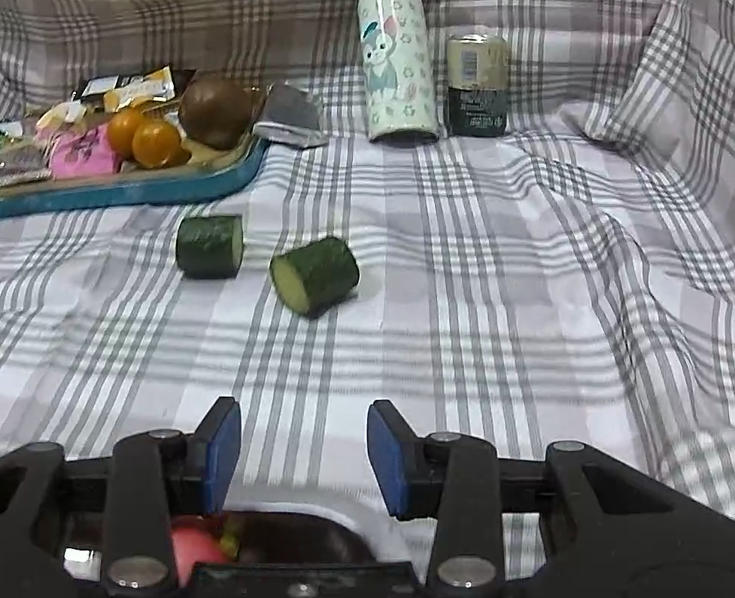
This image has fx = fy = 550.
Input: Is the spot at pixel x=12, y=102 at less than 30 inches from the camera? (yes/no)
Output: Yes.
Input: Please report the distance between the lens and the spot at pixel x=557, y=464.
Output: About 3.4 inches from the camera.
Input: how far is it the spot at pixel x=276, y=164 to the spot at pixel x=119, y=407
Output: About 9.6 inches.
